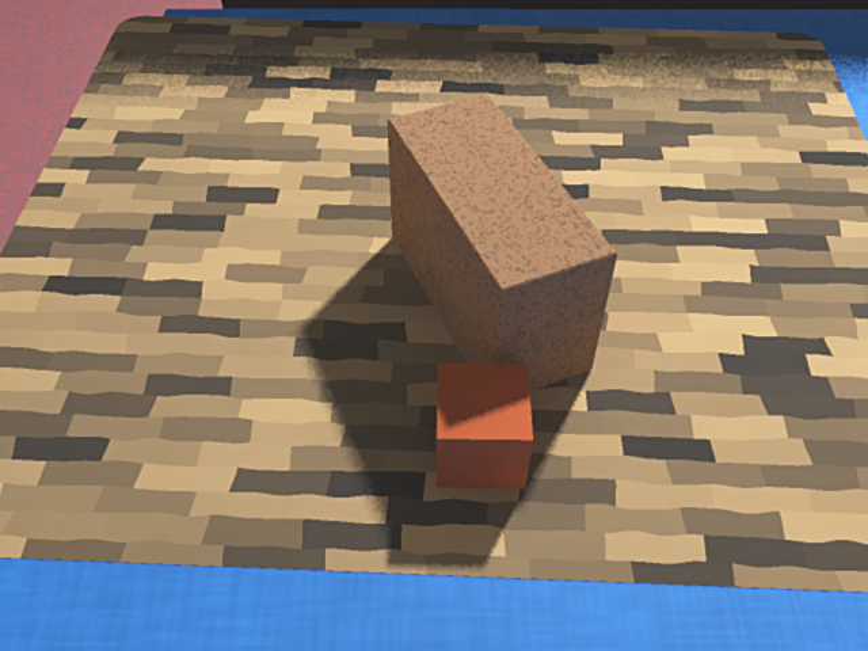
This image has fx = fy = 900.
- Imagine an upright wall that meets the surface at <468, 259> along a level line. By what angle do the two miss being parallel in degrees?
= 0
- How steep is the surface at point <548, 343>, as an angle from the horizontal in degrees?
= 90
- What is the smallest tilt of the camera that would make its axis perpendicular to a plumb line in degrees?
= 49
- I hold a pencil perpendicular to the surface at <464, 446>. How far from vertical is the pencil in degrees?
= 90
